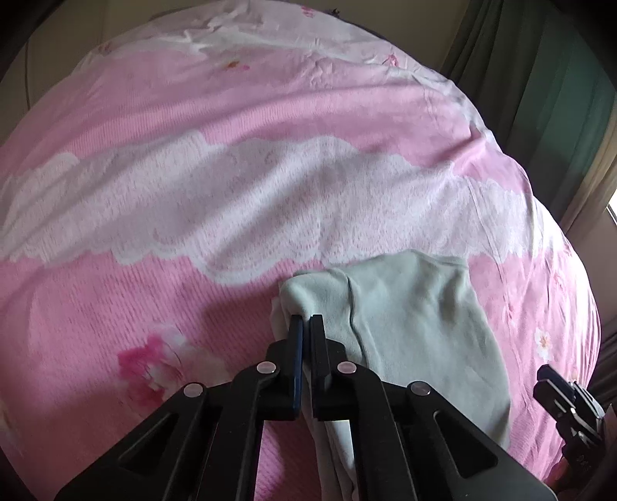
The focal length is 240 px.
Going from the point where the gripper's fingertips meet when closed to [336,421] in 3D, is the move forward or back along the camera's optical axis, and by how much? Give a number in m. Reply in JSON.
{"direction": "back", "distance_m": 0.035}

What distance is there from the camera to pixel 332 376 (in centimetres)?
7.4

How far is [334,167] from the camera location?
0.193 m

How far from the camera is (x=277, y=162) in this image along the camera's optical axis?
7.08 inches

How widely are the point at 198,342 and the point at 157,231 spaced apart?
3.07 inches

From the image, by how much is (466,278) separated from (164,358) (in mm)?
229

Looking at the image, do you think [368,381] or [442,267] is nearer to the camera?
[368,381]

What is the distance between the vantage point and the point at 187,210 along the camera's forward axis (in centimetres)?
14.9

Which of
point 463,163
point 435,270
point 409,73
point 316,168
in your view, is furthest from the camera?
point 409,73

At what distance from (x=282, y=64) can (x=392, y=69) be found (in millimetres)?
235

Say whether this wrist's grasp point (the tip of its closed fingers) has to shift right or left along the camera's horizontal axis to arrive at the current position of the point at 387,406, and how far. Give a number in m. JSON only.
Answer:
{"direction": "right", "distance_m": 0.024}

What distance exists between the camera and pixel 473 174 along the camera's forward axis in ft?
0.884

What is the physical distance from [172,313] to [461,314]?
199 mm

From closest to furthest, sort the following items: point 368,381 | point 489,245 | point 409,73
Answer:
point 368,381, point 489,245, point 409,73

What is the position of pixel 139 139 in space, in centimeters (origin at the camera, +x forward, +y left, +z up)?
(16.3, 15.8, 11.6)

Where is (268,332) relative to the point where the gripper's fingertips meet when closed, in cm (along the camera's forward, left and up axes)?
(0.4, 2.1, -0.7)

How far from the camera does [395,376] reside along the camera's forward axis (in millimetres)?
119

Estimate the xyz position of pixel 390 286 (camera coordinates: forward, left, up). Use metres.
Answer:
(0.154, -0.058, -0.017)

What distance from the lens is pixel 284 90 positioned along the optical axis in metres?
0.249

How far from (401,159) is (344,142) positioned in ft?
0.210

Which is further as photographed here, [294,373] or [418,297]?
[418,297]

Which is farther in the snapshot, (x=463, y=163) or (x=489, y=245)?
(x=463, y=163)

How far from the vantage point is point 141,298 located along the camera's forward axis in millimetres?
120

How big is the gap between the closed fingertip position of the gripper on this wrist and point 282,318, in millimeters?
14

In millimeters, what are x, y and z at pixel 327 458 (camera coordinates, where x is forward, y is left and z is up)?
(88, -11, -100)

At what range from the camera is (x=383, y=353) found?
125mm

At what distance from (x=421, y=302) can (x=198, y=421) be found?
151 millimetres
